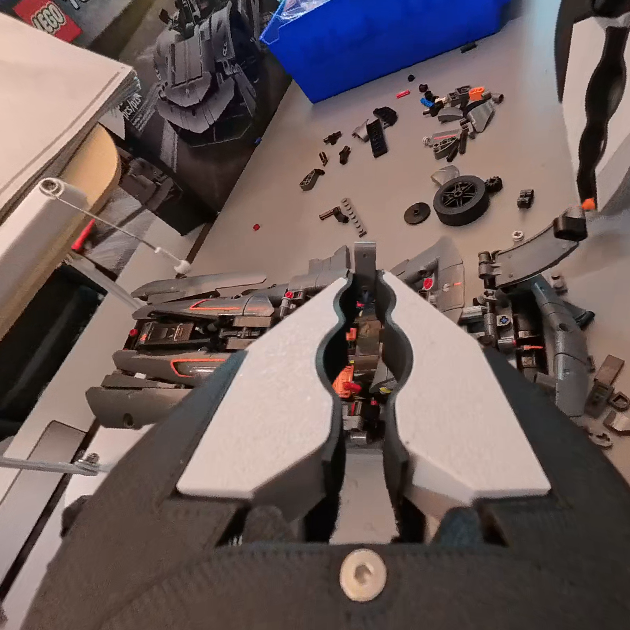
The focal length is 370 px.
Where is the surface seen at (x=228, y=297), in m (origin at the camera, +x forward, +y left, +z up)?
(0.291, 0.061, 0.013)

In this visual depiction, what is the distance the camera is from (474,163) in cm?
31.0

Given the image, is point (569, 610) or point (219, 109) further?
point (219, 109)

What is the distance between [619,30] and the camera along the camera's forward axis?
0.577 feet

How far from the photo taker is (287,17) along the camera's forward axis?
0.464 metres

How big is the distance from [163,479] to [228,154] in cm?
54.9

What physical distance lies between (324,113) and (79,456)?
19.88 inches

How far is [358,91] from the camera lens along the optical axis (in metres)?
0.499

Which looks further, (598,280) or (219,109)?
(219,109)

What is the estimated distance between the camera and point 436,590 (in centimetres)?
4.6

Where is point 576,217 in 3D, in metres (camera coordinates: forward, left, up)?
(0.159, -0.123, 0.046)

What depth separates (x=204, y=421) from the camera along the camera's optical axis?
79 millimetres

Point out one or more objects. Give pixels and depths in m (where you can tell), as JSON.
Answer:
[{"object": "black wheel", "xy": [460, 200], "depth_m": 0.280}, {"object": "orange pin", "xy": [588, 202]}, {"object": "half-built dark grey lego model", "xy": [210, 333], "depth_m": 0.265}, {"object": "flat black disc", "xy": [417, 214], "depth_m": 0.315}]

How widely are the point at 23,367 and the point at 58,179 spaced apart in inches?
42.80

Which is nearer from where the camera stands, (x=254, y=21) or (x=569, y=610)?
(x=569, y=610)

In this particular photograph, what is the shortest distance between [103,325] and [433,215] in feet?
1.543

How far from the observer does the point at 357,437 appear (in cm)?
20.8

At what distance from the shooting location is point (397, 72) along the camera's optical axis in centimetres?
46.6
